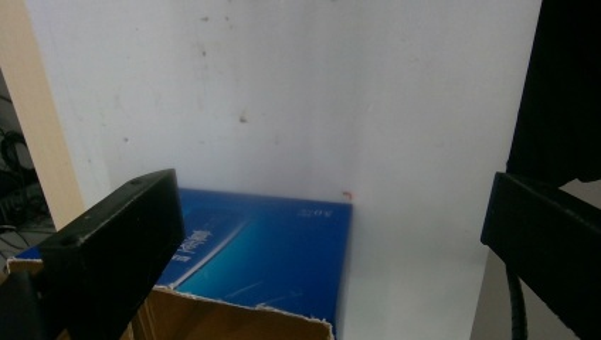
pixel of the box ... <271, 261>
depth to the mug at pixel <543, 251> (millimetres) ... Mug not found.
